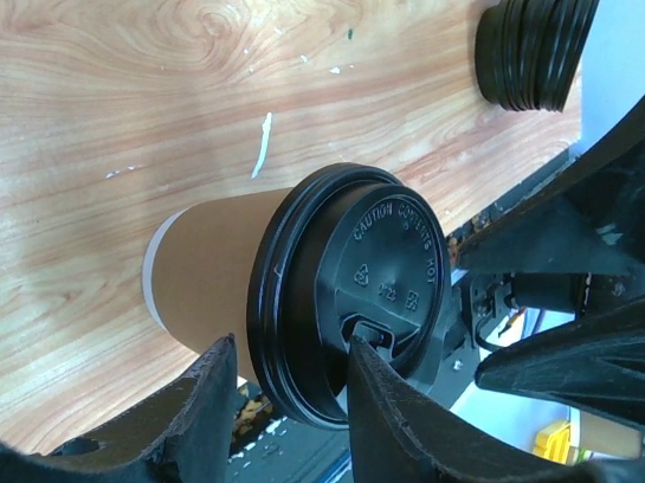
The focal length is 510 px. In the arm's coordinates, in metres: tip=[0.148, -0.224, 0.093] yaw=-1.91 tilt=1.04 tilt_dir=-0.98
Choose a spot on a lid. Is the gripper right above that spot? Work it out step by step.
Lid: at (350, 269)
Where the gripper would land: (290, 348)
Offset right in the picture ≈ 0.017 m
Offset up in the picture ≈ 0.023 m
Picture right, in the arm's axes = (cos(yaw), sin(yaw)) = (cos(-1.91), sin(-1.91)) = (-0.333, -0.943)
Picture up, in the arm's axes = (-sin(yaw), cos(yaw)) = (0.943, -0.333)
Move = offset right × picture right + offset up × picture up = 0.017 × (-0.333, -0.943) + 0.023 × (0.943, -0.333) = (0.016, -0.024) m
Target = tip + move = (0.148, -0.224) + (0.016, -0.024) = (0.164, -0.248) m
Distance to move = √(0.016² + (-0.024)²) = 0.029 m
Lined up (within 0.02 m)? 0.029 ≥ 0.02, so no
